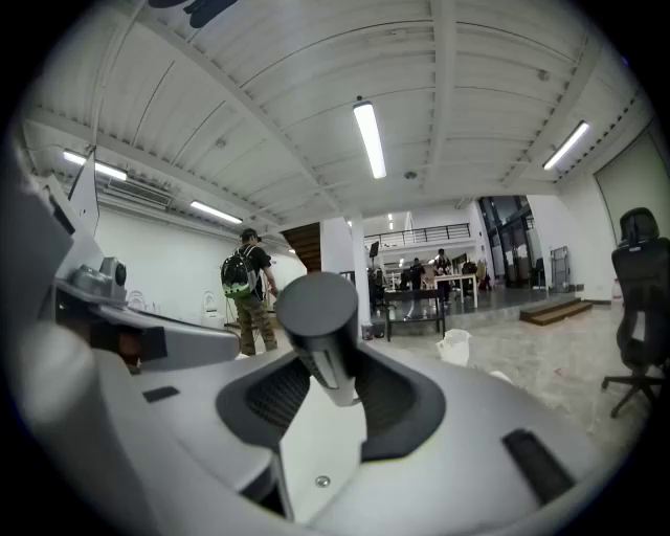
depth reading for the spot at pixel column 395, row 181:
2.70 m
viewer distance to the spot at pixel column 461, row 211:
4.57 m
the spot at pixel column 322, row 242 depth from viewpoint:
3.76 m
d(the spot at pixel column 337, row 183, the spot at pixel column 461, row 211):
5.00 m
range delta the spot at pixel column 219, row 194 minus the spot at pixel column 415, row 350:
0.44 m
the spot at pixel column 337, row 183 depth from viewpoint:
2.44 m
